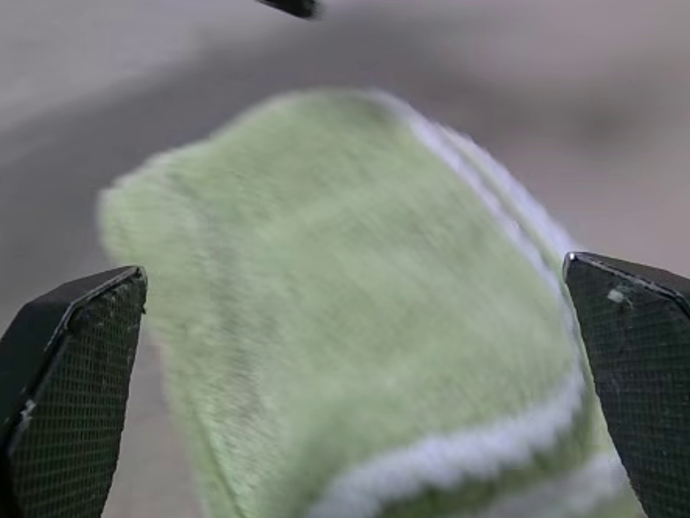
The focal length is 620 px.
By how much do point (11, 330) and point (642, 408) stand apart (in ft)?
0.263

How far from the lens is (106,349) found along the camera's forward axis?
0.272ft

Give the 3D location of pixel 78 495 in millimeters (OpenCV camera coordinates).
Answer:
(-32, 29, 72)

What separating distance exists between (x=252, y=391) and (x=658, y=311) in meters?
0.083

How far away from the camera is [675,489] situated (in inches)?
2.99

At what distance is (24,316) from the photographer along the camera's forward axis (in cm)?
7.2

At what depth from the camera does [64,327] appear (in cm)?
7.1

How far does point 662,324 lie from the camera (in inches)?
3.07

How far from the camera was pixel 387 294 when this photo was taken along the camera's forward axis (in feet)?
0.481

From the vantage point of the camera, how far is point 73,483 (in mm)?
71

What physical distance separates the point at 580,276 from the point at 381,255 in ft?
0.204

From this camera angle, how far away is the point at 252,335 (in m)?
0.142

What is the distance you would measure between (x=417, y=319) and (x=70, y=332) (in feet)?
0.279

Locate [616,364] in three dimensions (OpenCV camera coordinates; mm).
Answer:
(39, 15, 90)

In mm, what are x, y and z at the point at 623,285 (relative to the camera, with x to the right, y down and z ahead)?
(39, 4, 87)

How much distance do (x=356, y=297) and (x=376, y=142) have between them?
0.063 m

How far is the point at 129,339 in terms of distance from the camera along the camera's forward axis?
0.095 meters
